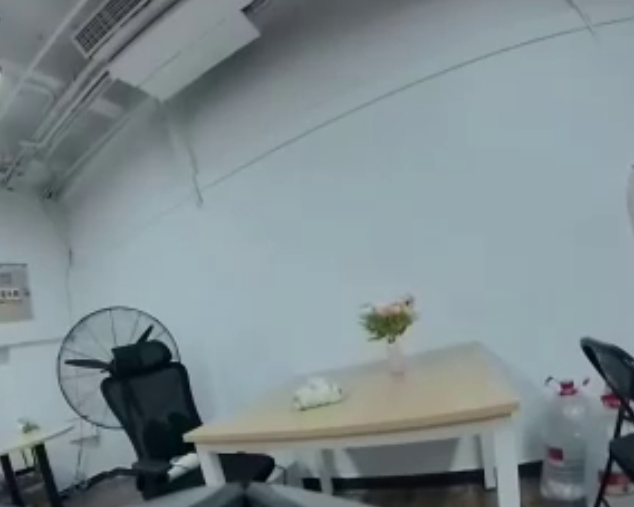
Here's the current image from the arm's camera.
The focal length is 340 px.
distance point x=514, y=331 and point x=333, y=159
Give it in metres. 1.31 m.
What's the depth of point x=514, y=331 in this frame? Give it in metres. 1.54 m.
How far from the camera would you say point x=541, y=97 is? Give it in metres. 1.61 m.
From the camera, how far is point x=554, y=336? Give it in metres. 1.47 m.
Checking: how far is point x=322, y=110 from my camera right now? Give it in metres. 2.03 m.
